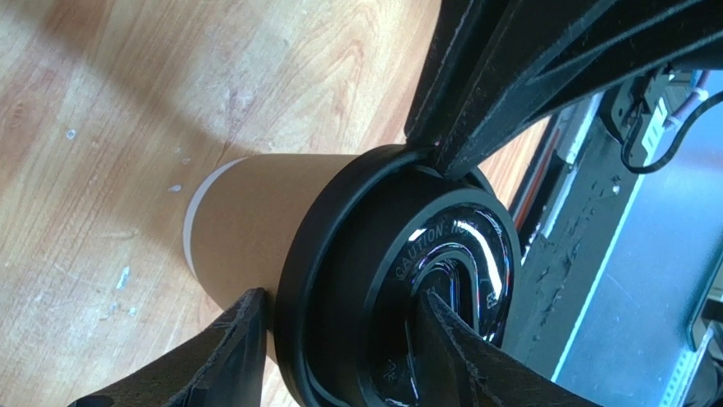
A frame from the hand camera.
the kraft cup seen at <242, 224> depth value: 16.1cm
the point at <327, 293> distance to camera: 12.8cm
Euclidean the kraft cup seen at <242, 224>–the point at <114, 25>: 8.0cm
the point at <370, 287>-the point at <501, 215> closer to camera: The point at <370, 287>
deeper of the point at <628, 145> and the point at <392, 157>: The point at <628, 145>
